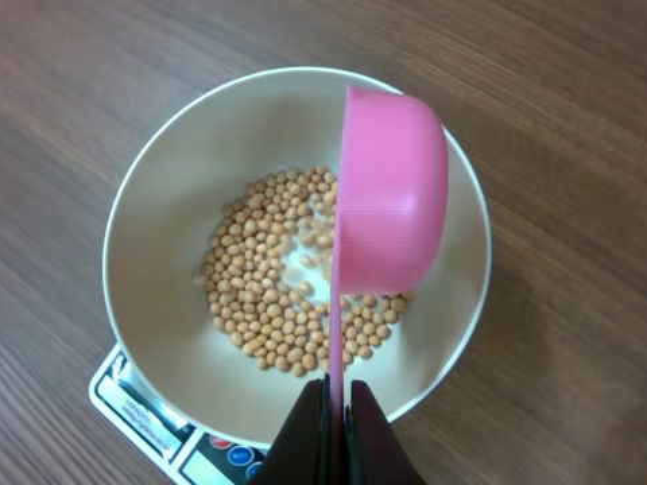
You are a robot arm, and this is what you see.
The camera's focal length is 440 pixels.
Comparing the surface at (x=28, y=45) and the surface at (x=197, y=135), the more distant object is the surface at (x=28, y=45).
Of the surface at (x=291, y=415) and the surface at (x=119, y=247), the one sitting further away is the surface at (x=119, y=247).
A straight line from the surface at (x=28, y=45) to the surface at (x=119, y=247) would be 28cm long.
